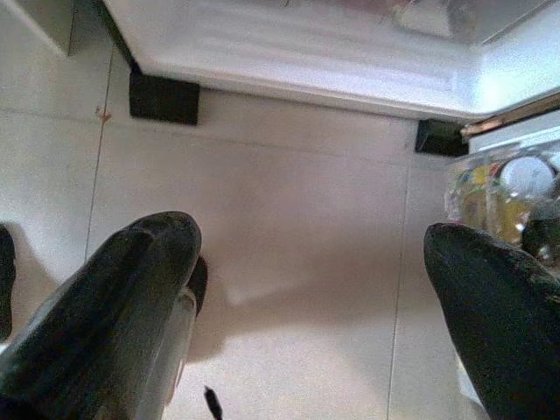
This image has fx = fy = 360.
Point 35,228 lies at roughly 23.3 in from the camera.
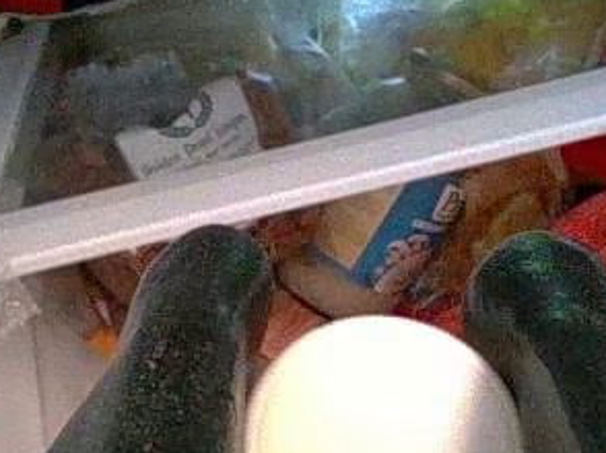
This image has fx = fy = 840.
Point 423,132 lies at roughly 14.0 in from the camera.
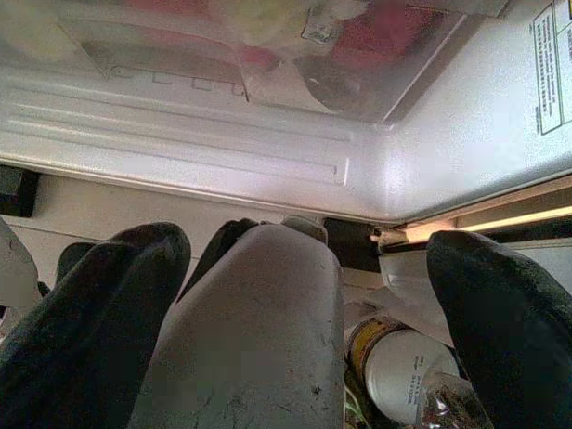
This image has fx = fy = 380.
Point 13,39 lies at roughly 17.0 in from the camera.
